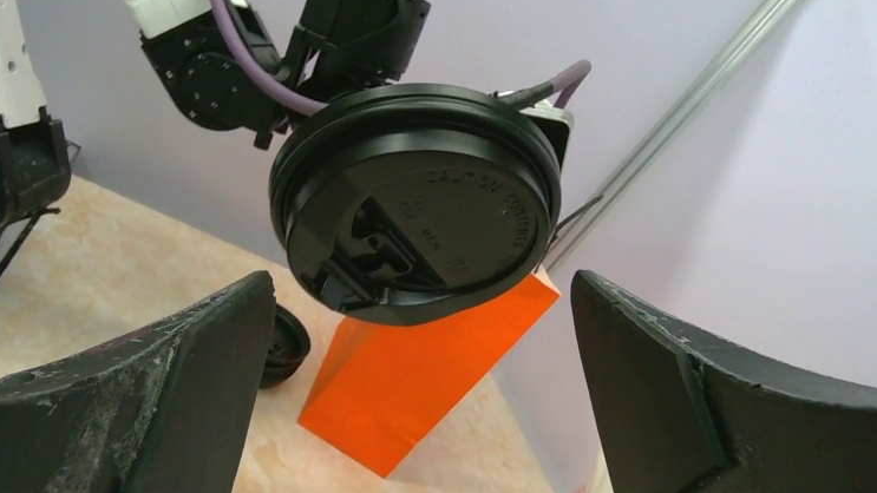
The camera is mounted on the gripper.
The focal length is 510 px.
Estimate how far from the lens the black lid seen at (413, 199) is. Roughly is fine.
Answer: Roughly 5 inches.
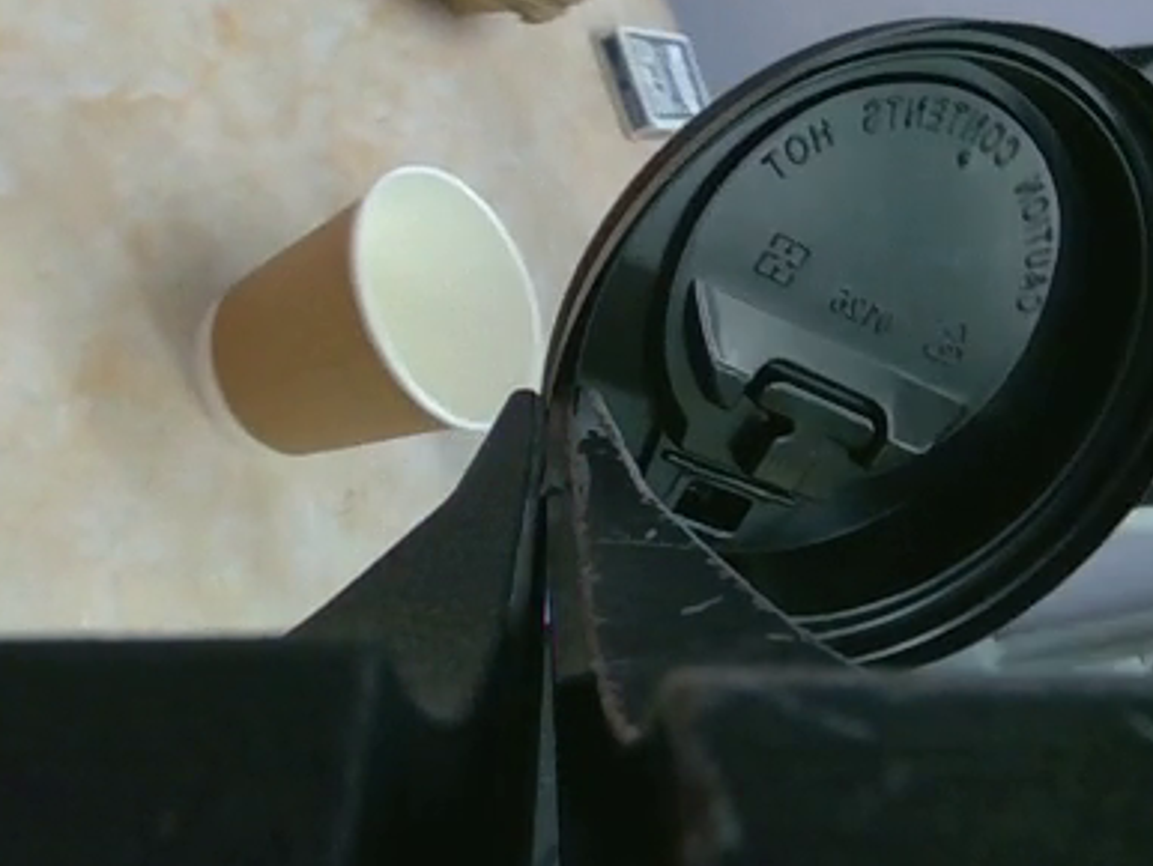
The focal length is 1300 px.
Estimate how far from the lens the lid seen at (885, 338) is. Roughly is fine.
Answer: Roughly 7 inches.
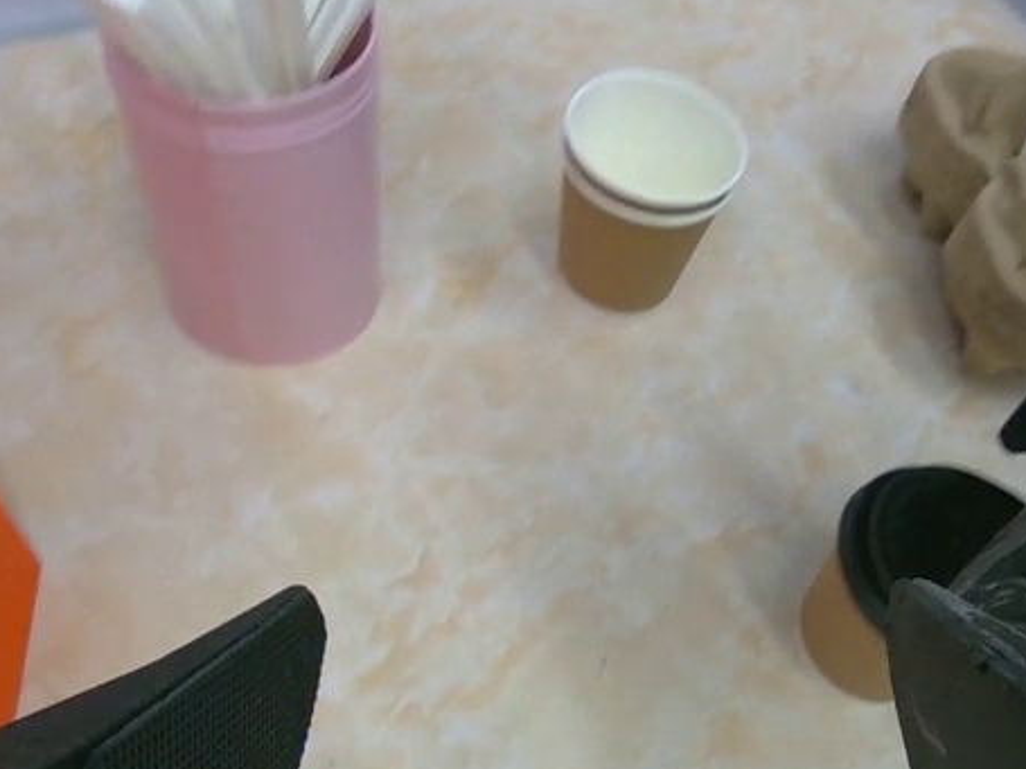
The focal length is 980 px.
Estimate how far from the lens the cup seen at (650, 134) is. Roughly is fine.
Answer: Roughly 18 inches.
